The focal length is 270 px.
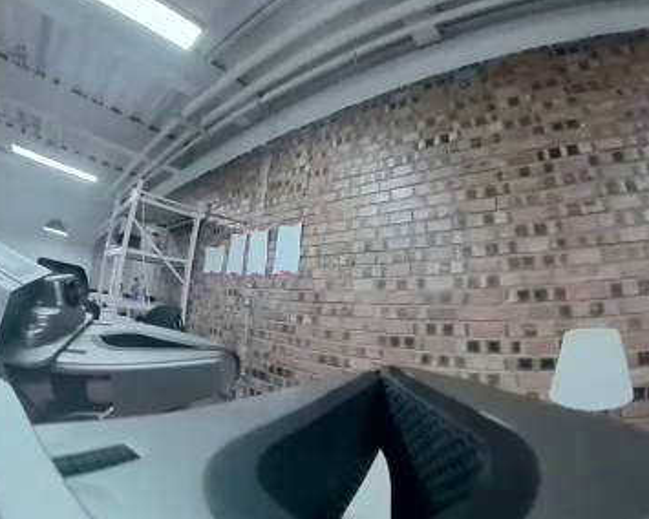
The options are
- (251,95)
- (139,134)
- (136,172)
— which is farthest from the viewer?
(136,172)

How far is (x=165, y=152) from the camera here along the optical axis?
8.775 feet

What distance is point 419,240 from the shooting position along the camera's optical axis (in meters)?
1.07

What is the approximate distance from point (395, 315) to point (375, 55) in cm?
150.2

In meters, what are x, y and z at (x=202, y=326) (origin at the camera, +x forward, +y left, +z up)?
(2.163, 0.967, -0.528)

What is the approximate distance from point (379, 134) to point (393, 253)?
24.94 inches

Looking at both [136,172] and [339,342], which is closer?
[339,342]

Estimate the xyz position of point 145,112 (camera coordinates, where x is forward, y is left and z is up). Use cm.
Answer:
(261.9, 203.1, 151.9)

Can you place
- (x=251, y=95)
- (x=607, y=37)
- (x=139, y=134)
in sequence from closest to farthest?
(x=607, y=37) → (x=251, y=95) → (x=139, y=134)

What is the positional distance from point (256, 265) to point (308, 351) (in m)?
0.66

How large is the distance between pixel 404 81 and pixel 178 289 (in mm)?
2584

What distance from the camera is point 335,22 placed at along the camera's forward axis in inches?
54.39

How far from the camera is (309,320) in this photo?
1410mm

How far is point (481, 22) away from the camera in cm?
96.7

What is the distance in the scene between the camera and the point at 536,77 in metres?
0.79

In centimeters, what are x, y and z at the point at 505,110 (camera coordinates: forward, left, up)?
(87.6, -73.1, 61.4)

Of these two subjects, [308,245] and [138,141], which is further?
[138,141]

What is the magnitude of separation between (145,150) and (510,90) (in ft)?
10.87

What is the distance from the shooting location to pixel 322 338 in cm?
133.9

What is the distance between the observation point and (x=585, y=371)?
1.386 ft

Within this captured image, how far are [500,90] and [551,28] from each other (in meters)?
0.45

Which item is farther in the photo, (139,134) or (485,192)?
(139,134)

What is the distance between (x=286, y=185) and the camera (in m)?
1.72
